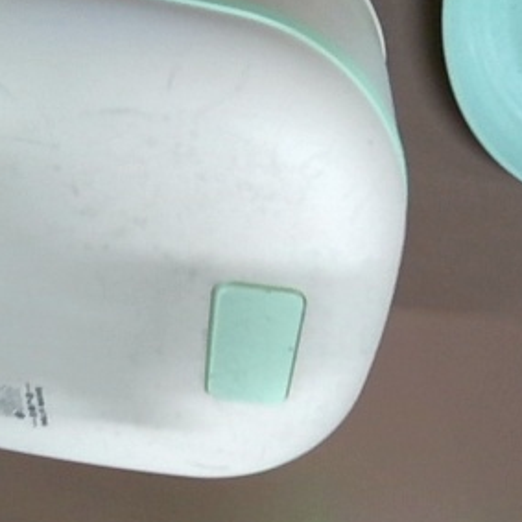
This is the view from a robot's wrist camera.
Side to side, the width of the button is about 2.5 cm.
Measured from the camera, the button is 20.5 cm away.
